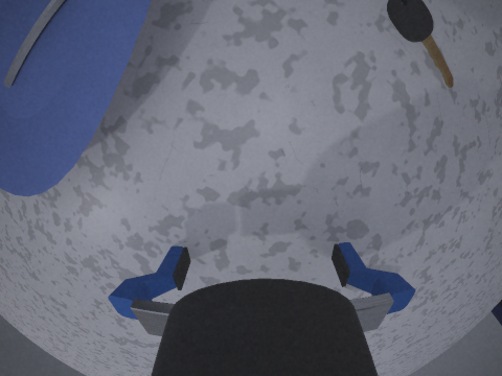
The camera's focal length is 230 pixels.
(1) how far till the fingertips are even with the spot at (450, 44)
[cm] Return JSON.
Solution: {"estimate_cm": 0.7}
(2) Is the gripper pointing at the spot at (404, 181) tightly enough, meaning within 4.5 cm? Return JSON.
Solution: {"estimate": false}
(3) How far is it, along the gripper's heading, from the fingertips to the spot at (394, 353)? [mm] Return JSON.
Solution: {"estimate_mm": 9}
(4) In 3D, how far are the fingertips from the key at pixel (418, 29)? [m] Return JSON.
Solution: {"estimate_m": 0.145}
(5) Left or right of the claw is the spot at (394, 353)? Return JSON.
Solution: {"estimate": "right"}
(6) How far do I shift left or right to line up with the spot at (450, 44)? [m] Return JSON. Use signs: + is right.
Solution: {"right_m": 0.105}
